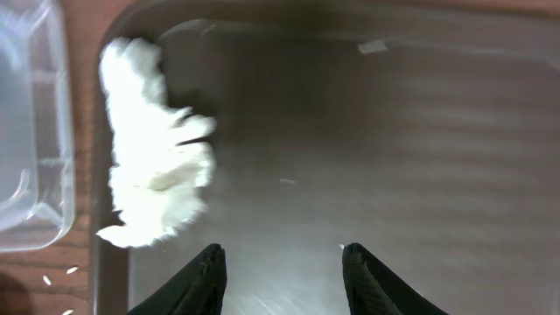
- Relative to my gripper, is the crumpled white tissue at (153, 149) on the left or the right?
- Left
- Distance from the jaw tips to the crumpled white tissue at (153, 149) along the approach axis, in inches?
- Roughly 2.1 inches
